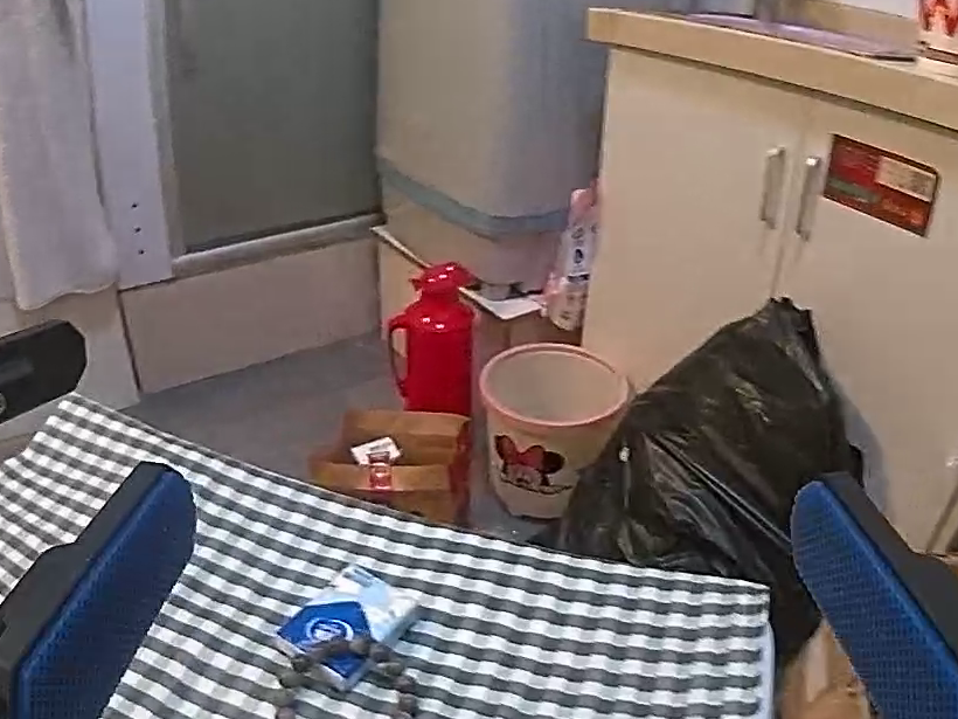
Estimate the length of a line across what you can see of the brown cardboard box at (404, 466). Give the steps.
Physical span ~ 21.4 cm
Edges: (309, 460), (468, 471)
Span in the image = sqrt((468 - 309)**2 + (471 - 460)**2) = 159 px
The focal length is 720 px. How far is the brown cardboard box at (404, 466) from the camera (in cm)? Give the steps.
Distance = focal length * physical span / span in the image = 720 * 21.4 / 159 = 96.9 cm
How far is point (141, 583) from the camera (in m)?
0.09
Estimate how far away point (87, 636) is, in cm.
7.1
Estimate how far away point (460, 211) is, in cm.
126.8
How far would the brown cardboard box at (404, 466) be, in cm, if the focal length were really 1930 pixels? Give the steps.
Distance = focal length * physical span / span in the image = 1930 * 21.4 / 159 = 259.8 cm
